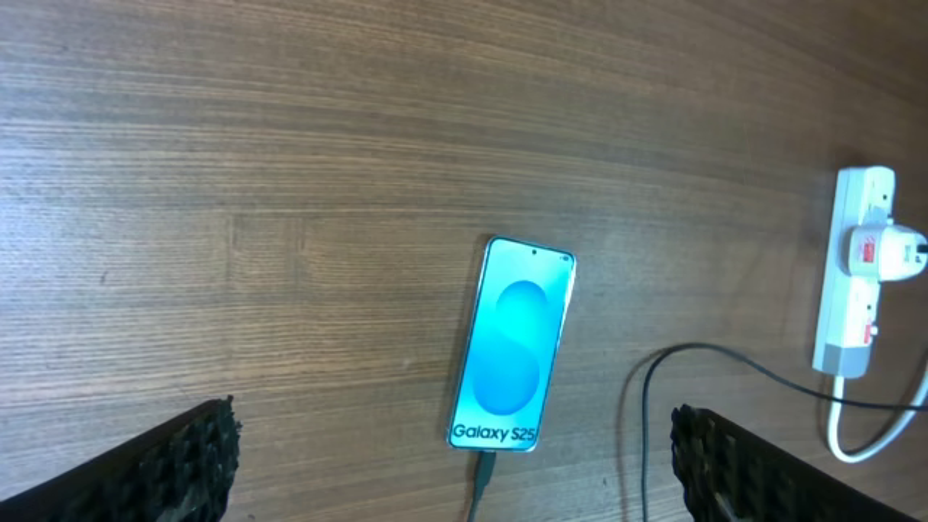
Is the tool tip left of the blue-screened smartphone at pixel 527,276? Yep
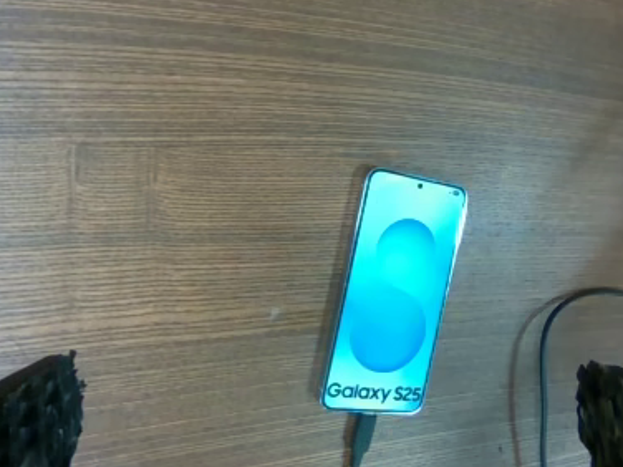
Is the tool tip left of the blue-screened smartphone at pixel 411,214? Yep
